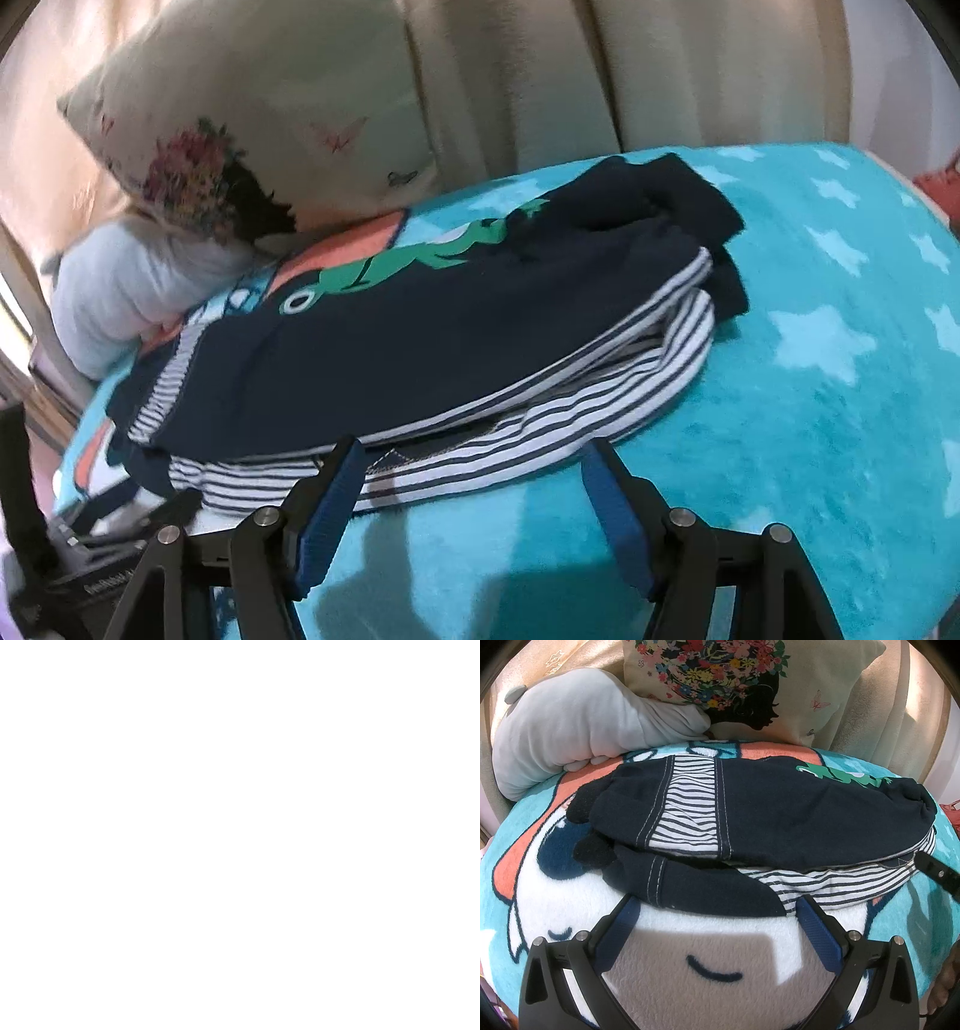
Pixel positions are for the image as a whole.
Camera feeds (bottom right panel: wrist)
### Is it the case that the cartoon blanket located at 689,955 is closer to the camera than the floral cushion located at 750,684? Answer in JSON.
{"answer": true}

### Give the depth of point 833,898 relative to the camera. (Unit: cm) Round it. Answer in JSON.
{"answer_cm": 10}

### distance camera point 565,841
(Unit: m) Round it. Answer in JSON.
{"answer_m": 0.14}

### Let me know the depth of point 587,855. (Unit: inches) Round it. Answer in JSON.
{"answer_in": 4}

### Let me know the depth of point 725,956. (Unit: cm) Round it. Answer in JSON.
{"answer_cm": 9}

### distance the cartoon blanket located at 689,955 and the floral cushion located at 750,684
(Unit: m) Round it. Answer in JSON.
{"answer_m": 0.26}

